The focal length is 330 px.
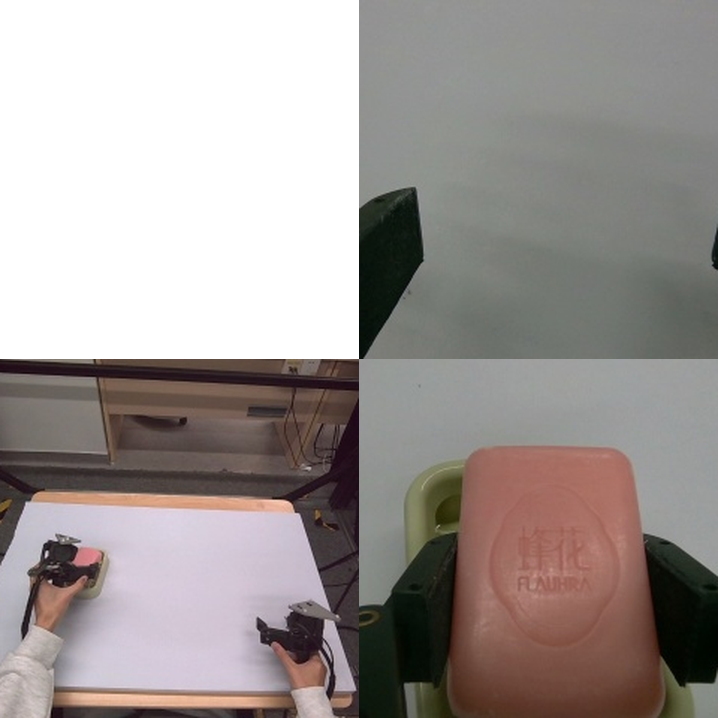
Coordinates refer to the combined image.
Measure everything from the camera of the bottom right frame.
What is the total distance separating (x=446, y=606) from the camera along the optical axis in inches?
2.89

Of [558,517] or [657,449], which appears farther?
[657,449]

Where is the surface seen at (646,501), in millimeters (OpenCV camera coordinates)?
(56, -19, 173)

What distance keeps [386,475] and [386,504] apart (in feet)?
0.062

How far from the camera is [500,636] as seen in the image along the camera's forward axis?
2.67 inches

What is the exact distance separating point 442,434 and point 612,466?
0.129 meters

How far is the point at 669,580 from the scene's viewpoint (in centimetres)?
7.7

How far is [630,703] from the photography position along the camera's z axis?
68 millimetres

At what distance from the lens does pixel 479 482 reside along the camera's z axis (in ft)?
0.263

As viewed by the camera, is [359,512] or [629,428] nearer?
[359,512]

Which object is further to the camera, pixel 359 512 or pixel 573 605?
pixel 359 512

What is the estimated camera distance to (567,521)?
7.7cm

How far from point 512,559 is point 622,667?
3.2 cm

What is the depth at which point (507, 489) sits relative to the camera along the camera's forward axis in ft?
0.260

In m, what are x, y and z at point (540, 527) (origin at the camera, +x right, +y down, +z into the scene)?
(0.000, -0.003, 0.076)

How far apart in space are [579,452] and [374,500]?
12.1cm

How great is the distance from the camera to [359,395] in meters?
0.190
